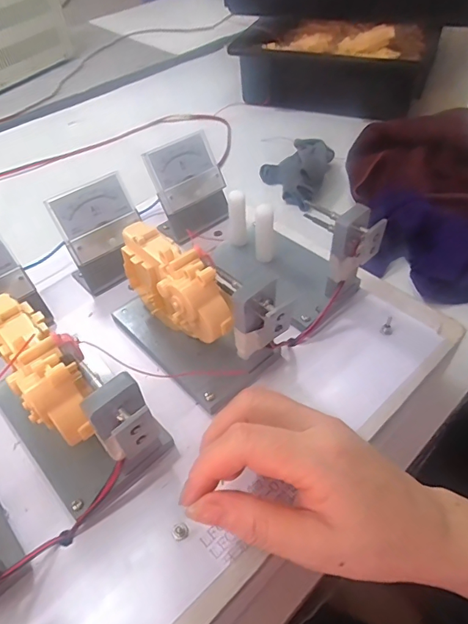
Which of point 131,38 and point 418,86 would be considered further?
point 131,38

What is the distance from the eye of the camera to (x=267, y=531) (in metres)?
0.199

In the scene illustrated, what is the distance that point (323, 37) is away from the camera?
771 mm

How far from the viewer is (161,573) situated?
22.9 cm

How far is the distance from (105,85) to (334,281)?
2.410ft

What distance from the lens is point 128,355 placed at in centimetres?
32.6

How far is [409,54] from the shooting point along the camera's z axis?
0.748 m

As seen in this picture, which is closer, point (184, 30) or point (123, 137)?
point (123, 137)

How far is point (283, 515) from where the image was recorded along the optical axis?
0.663 feet

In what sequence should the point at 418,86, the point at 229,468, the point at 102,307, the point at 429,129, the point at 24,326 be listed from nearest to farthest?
the point at 229,468 < the point at 24,326 < the point at 102,307 < the point at 429,129 < the point at 418,86

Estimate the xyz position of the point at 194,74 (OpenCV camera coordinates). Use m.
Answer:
(-0.069, -0.417, 0.756)

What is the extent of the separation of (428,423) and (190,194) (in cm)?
28.5

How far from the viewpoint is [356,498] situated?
19.6 centimetres

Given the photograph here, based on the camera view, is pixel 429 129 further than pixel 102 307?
Yes

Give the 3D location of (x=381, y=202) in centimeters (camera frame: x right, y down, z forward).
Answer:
(17.5, -13.0, 51.2)

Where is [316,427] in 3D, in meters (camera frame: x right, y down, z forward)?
(0.041, 0.057, 0.213)

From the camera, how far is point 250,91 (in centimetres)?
74.2

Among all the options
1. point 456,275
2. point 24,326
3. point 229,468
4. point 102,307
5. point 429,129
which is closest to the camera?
point 229,468

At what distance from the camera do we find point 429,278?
0.442 metres

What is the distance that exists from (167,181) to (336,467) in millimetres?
282

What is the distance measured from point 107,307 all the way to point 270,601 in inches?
9.58

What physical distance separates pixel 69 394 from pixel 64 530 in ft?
0.283

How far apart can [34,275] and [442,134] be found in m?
0.519
